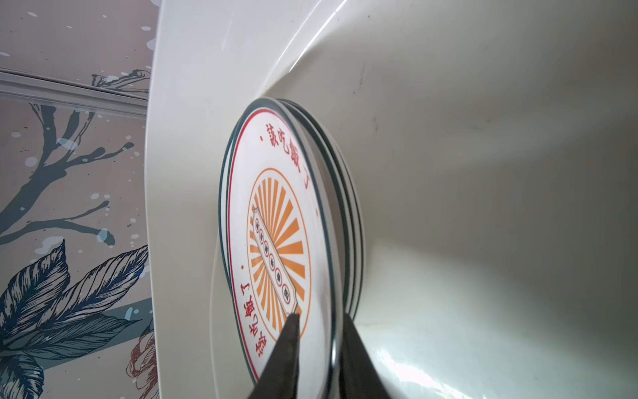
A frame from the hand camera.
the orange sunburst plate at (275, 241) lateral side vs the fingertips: Left.
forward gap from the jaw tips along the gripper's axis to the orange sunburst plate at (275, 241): 2.5 in.
